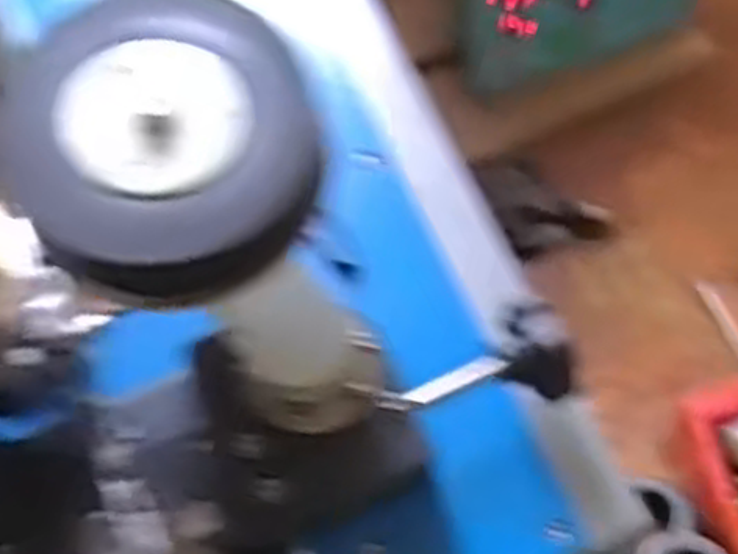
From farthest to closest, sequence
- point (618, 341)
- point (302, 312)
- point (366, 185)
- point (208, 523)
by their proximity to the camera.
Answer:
1. point (618, 341)
2. point (366, 185)
3. point (302, 312)
4. point (208, 523)

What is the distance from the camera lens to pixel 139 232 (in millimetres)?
470

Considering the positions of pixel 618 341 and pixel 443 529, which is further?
pixel 618 341

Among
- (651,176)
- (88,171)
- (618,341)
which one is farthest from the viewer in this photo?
(651,176)

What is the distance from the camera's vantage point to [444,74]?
1.02 metres

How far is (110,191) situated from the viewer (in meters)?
0.47

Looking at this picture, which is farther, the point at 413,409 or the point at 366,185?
the point at 366,185

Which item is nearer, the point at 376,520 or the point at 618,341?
the point at 376,520

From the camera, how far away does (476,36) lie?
0.94 meters

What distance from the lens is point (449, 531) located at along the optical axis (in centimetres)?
61.6

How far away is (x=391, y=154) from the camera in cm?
73.2

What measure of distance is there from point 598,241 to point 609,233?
1.2 cm

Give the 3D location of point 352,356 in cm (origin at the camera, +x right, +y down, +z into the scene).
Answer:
(-0.8, 4.1, 58.4)

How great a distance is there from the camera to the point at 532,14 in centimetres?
92.9

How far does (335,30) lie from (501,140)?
0.833 feet

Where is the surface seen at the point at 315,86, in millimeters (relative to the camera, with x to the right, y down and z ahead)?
(-34, -125, 749)

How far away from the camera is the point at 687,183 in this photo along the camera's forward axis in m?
0.95

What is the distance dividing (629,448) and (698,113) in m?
0.31

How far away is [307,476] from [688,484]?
326 millimetres

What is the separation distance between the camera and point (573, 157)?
0.98 metres

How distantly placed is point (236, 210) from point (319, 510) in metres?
0.19

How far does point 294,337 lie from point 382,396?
55mm

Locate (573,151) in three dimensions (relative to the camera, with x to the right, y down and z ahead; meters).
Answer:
(0.181, -0.112, 0.982)
